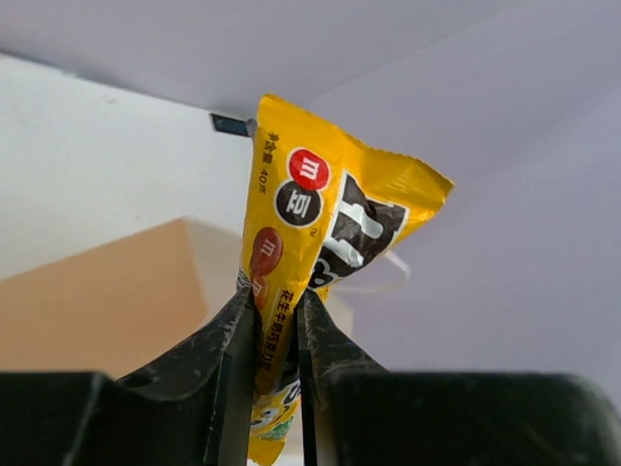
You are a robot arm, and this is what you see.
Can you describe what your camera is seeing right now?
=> Two dark gripper fingers are pinching a crumpled, shiny packet printed with Chinese writing. Behind it are plain pale surfaces, with a blurry tan, box-like shape on the left and a small dark rectangle near the top.
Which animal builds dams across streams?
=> The beaver
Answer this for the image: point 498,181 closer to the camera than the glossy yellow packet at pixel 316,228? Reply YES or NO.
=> NO
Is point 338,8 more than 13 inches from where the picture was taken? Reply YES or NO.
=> YES
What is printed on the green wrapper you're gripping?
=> The wrapper is yellow rather than green, and it's printed with Chinese characters, including some in red and dark circles.
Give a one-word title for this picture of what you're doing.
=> Gripping
